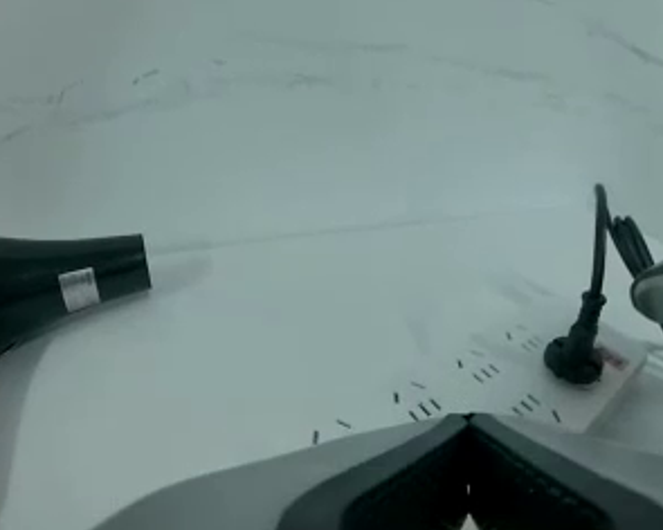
Q1. i need the depth for point column 398, row 470
A: 0.042 m
B: 0.074 m
A1. B

Q2. Compare point column 237, row 205 with point column 324, row 32: which one is closer to the camera?
A: point column 324, row 32
B: point column 237, row 205
A2. A

Q3. How far apart, point to point, are point column 396, row 329 and point column 219, row 70?
A: 0.155 m
B: 0.085 m
C: 0.282 m
D: 0.047 m
A3. C

Q4. How far off is point column 396, row 329 from whoever took this picture?
A: 0.243 m
B: 0.121 m
C: 0.060 m
A4. A

Q5. More than 0.25 m between the camera and point column 623, row 200?
A: Yes
B: No
A5. A

